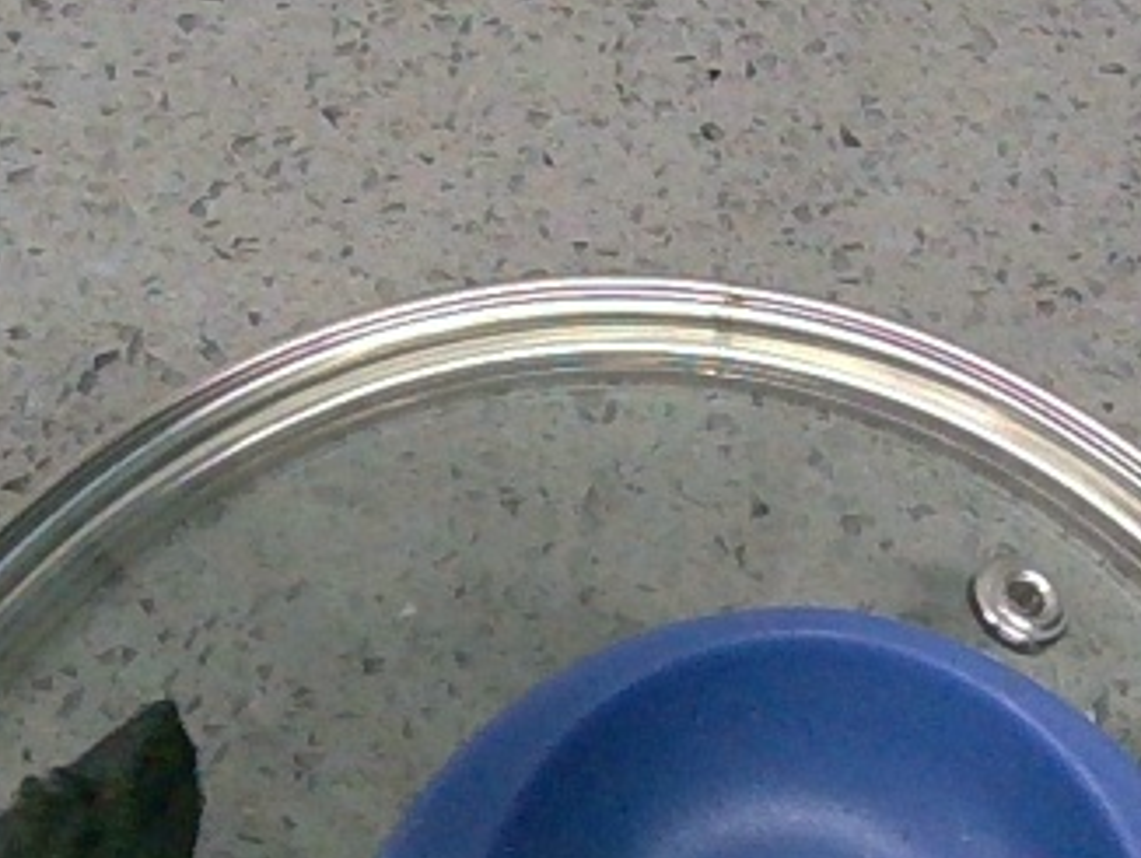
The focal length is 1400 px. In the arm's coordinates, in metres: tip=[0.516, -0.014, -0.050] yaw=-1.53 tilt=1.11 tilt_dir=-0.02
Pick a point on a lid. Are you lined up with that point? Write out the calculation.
Lid: pixel (435, 502)
Where the gripper would land if lowered vertically: (778, 762)
Gap right in the image ≈ -0.027 m
Gap up in the image ≈ 0.040 m
Image right, in the arm's axes = (cos(yaw), sin(yaw)) = (cos(-1.53), sin(-1.53)) = (0.041, -0.999)
Image up, in the arm's axes = (-sin(yaw), cos(yaw)) = (0.999, 0.041)
Move = gap right × image right + gap up × image up = -0.027 × (0.041, -0.999) + 0.040 × (0.999, 0.041) = (0.039, 0.029) m
New position = tip + move = (0.516, -0.014) + (0.039, 0.029) = (0.555, 0.015) m
Length of the move = √(0.039² + 0.029²) = 0.049 m
Lined up (within 0.02 m)? 0.049 ≥ 0.02, so no
